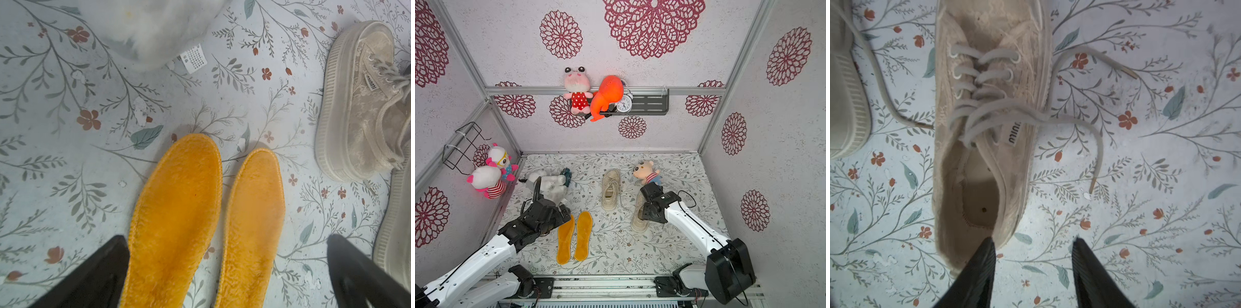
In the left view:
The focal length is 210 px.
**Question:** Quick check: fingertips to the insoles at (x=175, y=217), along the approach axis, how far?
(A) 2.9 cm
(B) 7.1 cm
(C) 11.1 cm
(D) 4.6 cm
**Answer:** B

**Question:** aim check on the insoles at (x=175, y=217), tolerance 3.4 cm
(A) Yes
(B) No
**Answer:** B

